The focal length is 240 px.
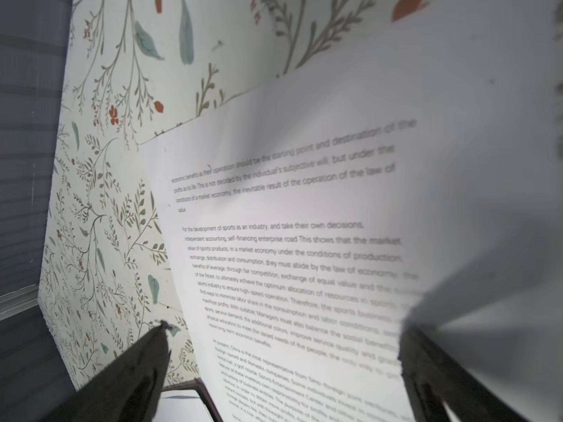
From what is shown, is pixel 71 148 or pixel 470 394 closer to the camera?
pixel 470 394

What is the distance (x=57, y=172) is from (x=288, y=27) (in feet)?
1.184

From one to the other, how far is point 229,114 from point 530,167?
0.115m

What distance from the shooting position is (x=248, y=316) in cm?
15.1

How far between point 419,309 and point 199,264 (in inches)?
5.34

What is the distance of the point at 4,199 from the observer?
382 mm

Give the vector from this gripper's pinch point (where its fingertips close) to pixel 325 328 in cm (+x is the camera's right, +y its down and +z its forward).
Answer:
(2.1, 0.5, 2.2)

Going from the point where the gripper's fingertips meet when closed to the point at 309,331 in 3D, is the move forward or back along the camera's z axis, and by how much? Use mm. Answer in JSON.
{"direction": "forward", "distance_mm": 29}

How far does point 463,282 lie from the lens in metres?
0.079

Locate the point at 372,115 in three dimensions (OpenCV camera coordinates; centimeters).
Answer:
(3.2, -3.2, 8.3)

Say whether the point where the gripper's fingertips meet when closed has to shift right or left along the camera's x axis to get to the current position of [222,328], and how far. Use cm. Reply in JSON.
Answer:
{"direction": "left", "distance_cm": 4.2}

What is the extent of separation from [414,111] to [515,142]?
2.7 centimetres

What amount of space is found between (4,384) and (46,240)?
1.618 ft

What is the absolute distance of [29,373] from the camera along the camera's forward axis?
651 millimetres

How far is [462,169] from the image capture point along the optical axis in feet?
0.235

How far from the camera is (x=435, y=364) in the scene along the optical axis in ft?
0.252

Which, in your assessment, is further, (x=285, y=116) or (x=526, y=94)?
(x=285, y=116)

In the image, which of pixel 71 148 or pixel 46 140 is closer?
pixel 71 148

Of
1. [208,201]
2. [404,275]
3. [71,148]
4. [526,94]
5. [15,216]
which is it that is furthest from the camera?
[15,216]

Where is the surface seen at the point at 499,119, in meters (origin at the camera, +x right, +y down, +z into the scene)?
(0.060, -0.024, 0.064)

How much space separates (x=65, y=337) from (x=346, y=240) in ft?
2.427

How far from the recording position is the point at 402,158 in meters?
0.081

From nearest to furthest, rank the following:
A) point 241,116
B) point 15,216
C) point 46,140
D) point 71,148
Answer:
point 241,116 → point 71,148 → point 46,140 → point 15,216

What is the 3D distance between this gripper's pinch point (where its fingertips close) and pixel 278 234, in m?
0.046

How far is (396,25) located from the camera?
72mm

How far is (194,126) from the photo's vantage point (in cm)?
13.8

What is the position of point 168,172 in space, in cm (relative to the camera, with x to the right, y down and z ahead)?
(-7.7, -2.5, 16.4)
